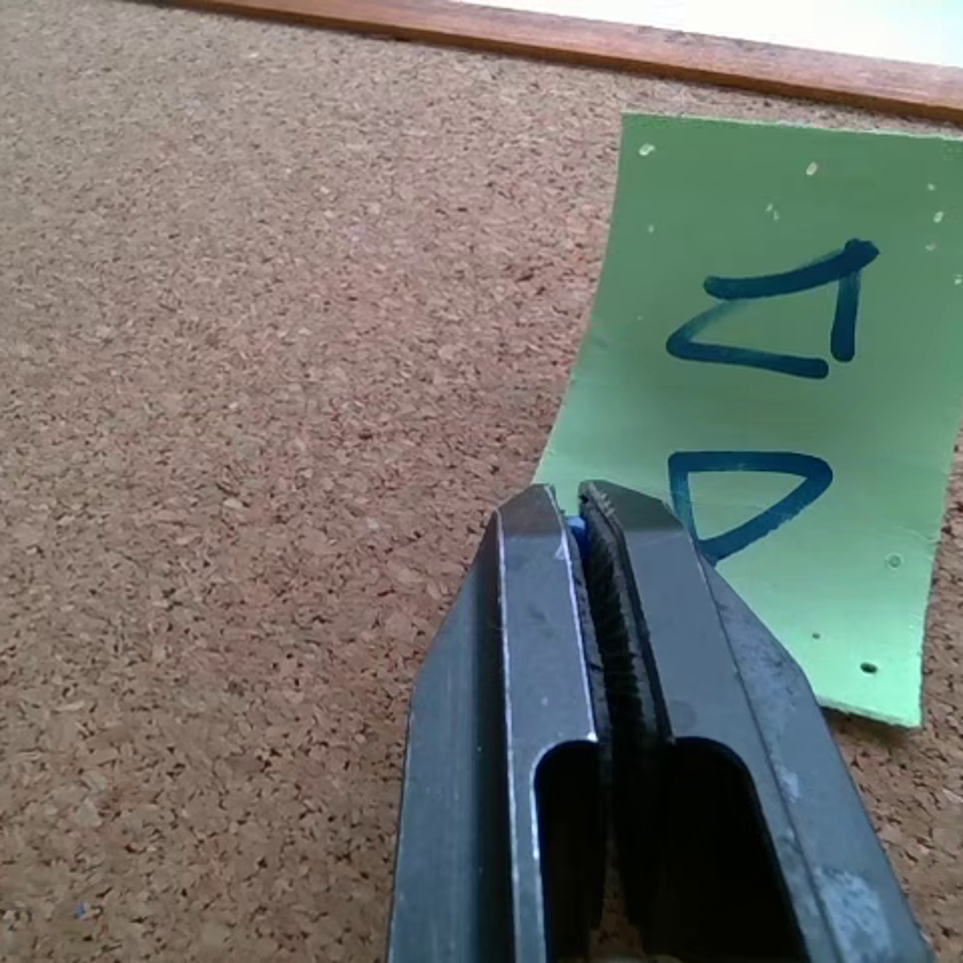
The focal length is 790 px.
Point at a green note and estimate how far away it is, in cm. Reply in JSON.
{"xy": [801, 275], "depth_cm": 11.1}
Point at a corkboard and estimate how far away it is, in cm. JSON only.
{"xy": [221, 291], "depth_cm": 14.5}
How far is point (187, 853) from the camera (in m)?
0.09
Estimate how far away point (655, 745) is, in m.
0.06
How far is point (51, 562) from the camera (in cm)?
11.2
